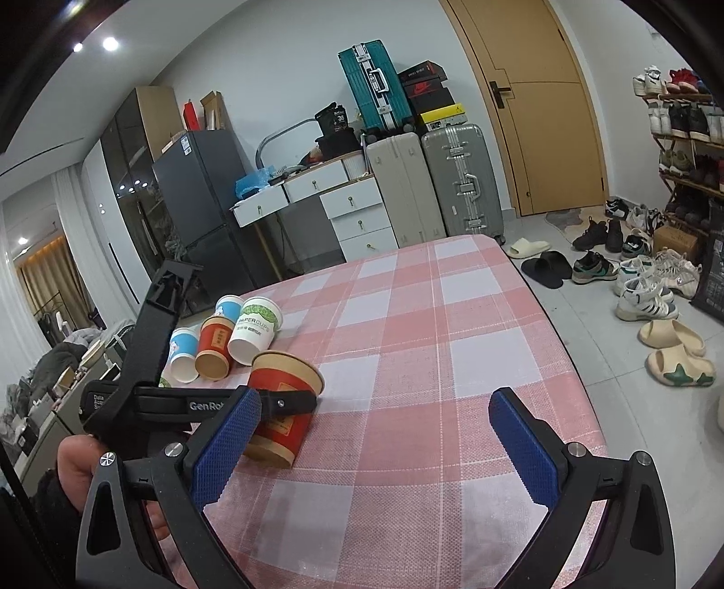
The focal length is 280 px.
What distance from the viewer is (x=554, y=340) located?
0.739 ft

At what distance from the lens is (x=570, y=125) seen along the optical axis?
133.7cm

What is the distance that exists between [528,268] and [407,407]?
1.244 m

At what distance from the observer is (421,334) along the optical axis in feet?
1.021

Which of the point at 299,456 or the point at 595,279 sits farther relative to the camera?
the point at 595,279

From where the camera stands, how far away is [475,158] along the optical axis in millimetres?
1278

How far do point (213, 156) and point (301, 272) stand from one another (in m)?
1.226

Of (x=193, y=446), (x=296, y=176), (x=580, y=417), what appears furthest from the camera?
(x=296, y=176)

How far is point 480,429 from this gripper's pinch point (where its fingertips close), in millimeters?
111

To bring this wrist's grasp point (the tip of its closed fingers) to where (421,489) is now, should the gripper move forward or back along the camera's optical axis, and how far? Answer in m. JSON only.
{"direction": "forward", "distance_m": 0.032}

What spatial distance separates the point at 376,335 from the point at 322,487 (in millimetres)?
197

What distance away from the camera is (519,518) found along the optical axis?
0.380 feet

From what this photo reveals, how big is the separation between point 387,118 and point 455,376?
157.8cm

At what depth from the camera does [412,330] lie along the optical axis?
32.5cm

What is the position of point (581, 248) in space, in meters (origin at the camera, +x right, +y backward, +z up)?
(1.146, -1.179, 0.353)

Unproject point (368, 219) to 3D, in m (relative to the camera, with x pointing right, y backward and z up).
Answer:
(-0.032, -1.624, 0.564)

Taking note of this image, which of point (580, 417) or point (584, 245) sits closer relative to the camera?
point (580, 417)

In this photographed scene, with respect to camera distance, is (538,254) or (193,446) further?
(538,254)

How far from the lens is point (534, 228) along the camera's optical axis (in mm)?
1615

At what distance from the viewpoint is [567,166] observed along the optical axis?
1533mm

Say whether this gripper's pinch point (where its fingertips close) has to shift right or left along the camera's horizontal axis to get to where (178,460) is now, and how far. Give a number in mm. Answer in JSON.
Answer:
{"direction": "left", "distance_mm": 59}

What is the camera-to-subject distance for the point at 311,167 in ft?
4.978

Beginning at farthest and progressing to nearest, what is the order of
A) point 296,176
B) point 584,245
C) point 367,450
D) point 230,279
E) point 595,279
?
point 230,279 → point 296,176 → point 584,245 → point 595,279 → point 367,450

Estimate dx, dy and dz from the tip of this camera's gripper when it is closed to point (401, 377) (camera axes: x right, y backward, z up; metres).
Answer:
(0.026, -0.136, -0.027)

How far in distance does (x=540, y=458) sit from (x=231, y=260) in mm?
2160

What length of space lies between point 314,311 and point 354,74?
4.990ft

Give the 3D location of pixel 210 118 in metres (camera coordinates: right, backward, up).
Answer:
(-1.404, -1.639, 1.670)
